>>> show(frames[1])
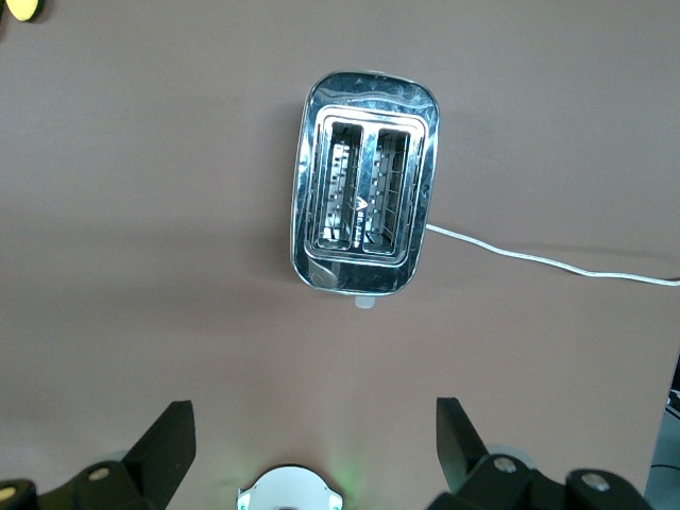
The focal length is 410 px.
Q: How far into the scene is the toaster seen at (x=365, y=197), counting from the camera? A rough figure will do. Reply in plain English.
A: Roughly 461 millimeters.
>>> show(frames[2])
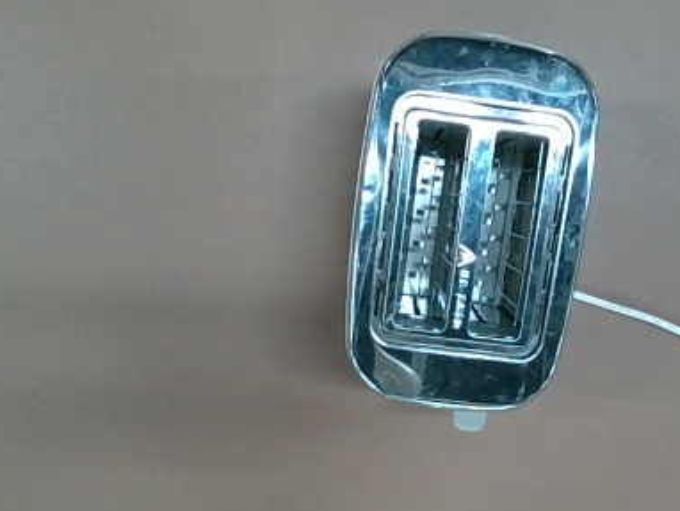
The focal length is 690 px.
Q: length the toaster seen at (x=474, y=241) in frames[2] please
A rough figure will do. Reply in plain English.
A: It's 247 millimeters long.
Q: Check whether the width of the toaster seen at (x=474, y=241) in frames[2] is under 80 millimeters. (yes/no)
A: no
